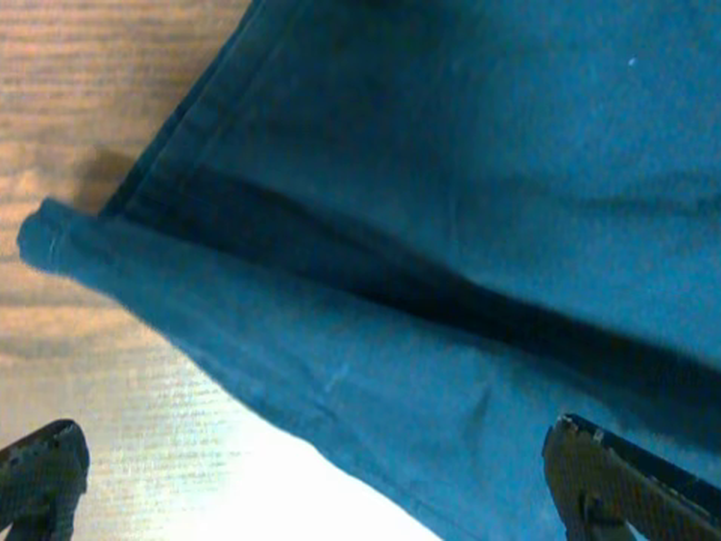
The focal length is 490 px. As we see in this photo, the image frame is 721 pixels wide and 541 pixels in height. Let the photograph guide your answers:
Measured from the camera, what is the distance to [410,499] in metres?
0.198

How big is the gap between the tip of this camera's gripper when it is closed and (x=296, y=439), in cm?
10.2

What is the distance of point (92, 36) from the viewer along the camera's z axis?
0.169 metres

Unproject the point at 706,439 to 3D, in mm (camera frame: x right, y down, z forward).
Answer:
(141, 69, 211)

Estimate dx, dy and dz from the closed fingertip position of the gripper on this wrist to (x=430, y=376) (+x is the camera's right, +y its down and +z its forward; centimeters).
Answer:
(3.5, 0.6, 9.3)

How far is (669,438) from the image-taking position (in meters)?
0.208

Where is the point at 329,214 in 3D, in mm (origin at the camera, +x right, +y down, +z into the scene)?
(-12, -22, 186)

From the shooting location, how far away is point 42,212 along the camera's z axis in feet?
0.548

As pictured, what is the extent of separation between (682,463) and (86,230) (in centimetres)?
25.0

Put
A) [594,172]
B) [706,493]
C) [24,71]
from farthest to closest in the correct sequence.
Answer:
[594,172], [24,71], [706,493]

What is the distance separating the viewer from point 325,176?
18.5cm

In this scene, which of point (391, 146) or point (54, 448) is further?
point (391, 146)

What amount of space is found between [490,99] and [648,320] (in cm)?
11.0

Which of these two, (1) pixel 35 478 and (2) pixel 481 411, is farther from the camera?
(2) pixel 481 411

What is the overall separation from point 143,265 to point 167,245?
11 millimetres

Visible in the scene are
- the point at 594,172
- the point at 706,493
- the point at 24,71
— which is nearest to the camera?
the point at 706,493

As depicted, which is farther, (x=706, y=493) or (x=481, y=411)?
(x=481, y=411)

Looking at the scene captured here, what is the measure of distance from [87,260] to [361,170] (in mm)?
105

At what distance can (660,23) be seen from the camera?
19.9 cm

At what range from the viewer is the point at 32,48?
6.55 inches

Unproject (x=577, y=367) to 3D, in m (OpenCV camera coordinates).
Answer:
(0.087, 0.039, 0.205)

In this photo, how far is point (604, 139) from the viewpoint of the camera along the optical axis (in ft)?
0.654

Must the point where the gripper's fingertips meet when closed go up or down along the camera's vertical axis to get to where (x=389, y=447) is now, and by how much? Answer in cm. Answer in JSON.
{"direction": "down", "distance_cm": 3.6}

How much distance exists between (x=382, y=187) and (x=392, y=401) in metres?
0.083

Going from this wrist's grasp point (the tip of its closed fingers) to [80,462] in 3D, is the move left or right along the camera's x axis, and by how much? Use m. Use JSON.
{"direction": "left", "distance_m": 0.045}

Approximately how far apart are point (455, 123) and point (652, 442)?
15.1 centimetres

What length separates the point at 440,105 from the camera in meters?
0.190
